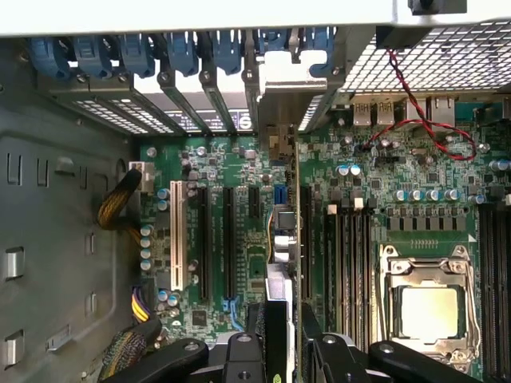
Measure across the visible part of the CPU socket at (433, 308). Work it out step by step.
Physical span ≈ 7.6 cm
Edges: (378, 308), (474, 308)
Span in the image = 474 − 378 = 96 px
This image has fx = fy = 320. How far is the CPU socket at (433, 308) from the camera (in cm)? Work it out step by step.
Depth = focal length × physical span ÷ span in the image = 320 × 7.6 ÷ 96 = 25.3 cm
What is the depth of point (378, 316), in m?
0.250
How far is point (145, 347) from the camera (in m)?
0.194
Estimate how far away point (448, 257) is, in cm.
24.9
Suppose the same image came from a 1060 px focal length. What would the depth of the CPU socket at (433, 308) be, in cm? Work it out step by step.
Depth = focal length × physical span ÷ span in the image = 1060 × 7.6 ÷ 96 = 83.9 cm
